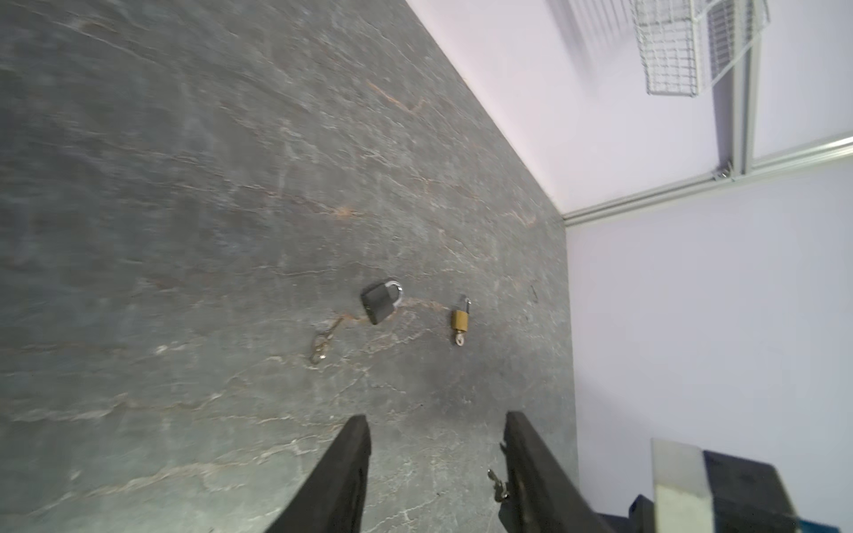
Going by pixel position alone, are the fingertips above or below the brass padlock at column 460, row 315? Below.
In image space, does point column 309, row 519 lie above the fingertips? No.
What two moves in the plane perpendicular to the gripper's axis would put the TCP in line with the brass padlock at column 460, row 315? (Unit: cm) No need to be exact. 4 centimeters to the right and 16 centimeters down.
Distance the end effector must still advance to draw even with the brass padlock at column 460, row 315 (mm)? 276 millimeters.
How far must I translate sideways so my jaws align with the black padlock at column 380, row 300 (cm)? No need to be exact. 5 centimeters to the left.
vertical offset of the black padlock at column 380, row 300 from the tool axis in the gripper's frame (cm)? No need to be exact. 8 centimeters down.
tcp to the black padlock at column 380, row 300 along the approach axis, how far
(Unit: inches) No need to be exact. 8 inches.
